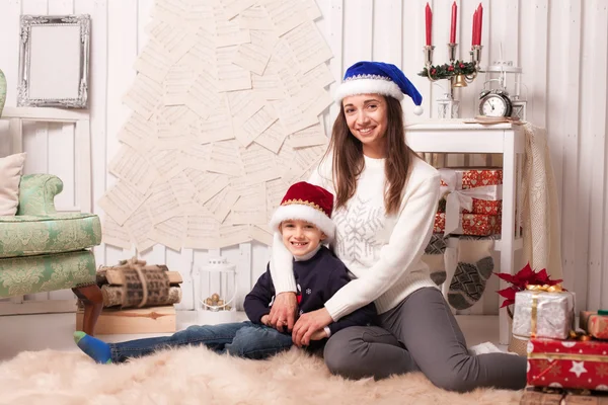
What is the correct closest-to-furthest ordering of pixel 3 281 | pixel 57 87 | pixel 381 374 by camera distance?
1. pixel 381 374
2. pixel 3 281
3. pixel 57 87

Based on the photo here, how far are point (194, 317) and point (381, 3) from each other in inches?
60.5

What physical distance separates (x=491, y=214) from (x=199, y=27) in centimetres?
145

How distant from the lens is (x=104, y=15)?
3320mm

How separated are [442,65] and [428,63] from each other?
182 millimetres

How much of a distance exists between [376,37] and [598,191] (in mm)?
1142

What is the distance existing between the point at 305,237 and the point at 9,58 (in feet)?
5.86

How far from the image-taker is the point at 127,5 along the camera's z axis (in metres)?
3.32

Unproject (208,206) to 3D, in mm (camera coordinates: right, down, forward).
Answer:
(-410, 15, 3342)

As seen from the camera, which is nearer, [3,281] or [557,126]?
[3,281]

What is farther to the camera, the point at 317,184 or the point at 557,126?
the point at 557,126

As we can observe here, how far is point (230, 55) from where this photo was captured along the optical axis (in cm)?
331

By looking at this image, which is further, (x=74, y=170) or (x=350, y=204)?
(x=74, y=170)

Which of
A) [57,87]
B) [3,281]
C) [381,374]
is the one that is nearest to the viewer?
[381,374]

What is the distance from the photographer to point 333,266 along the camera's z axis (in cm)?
223

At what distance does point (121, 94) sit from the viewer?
3342 millimetres

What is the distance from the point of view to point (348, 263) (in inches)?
89.6

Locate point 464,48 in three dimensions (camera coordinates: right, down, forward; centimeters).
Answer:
(68, -65, 330)

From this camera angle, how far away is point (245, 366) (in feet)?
6.82

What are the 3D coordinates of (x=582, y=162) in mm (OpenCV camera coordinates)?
(1175, -169, 3301)

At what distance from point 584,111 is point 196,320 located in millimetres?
1836

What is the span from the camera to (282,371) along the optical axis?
207 cm

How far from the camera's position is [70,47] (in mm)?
3283
